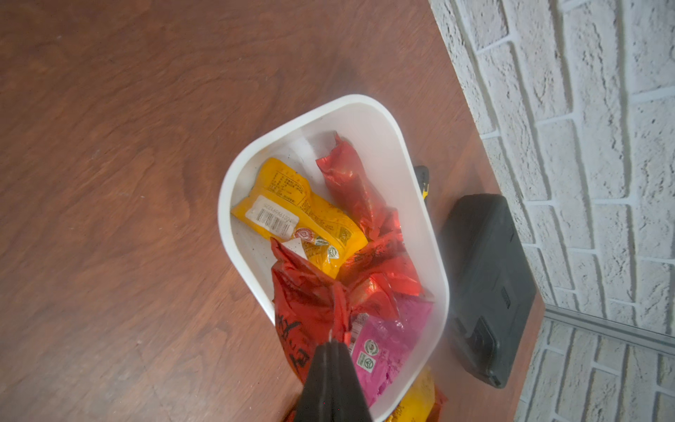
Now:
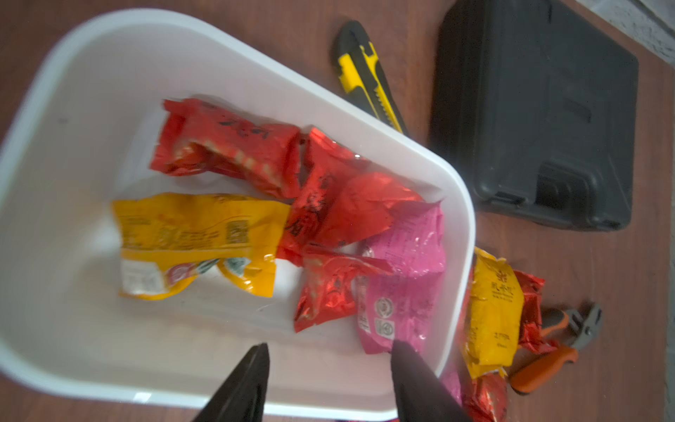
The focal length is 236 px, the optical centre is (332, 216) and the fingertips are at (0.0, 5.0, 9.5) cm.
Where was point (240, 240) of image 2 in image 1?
[344, 242]
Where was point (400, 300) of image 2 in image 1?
[383, 349]
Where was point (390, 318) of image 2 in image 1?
[373, 357]
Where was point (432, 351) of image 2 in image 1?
[391, 395]
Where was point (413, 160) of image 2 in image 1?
[432, 266]
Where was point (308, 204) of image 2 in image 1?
[374, 249]
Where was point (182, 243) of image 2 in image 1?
[313, 218]
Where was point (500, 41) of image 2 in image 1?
[489, 234]
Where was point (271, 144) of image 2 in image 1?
[376, 202]
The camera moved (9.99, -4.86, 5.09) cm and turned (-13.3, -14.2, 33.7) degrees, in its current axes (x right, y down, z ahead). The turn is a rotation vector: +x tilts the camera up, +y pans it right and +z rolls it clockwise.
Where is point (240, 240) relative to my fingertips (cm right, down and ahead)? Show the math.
In image 1: (344, 242)
Lens distortion: small
Corrected for the turn = (344, 242) rotated by (13.3, 14.2, -33.7) degrees = (399, 161)
Parallax in x = 399 - 240 = 159 px
Pixels from centre = 399 - 332 = 67 px
Depth = (focal length * move right - pixels from centre * move ahead) / parallax = (236 * 9.99 - 67 * 5.09) / 159 = (2357.64 - 341.03) / 159 = 2016.61 / 159 = 12.7 cm
Right of the camera = (x - centre x) * depth / focal length = (240 - 332) * 12.7 / 236 = -5.0 cm
Down from the camera = (y - centre y) * depth / focal length = (240 - 216) * 12.7 / 236 = 1.3 cm
Offset = (right, down, depth) - fingertips = (-5.0, 1.3, 12.7) - (0.0, 5.0, 9.5) = (-5.0, -3.7, 3.2) cm
Is that point where the fingertips would close? no
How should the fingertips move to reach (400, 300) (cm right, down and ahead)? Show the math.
In image 1: (383, 349)
Lens distortion: small
Corrected for the turn = (383, 349) rotated by (13.3, 14.2, -33.7) degrees = (494, 230)
Parallax in x = 494 - 400 = 94 px
Pixels from centre = 494 - 332 = 162 px
Depth = (focal length * move right - pixels from centre * move ahead) / parallax = (236 * 9.99 - 162 * 5.09) / 94 = (2357.64 - 824.58) / 94 = 1533.06 / 94 = 16.3 cm
Right of the camera ~ 4.7 cm
Down from the camera ~ 5.5 cm
Offset = (right, down, depth) - fingertips = (4.7, 5.5, 16.3) - (0.0, 5.0, 9.5) = (4.7, 0.5, 6.8) cm
Is that point where the fingertips would close? no
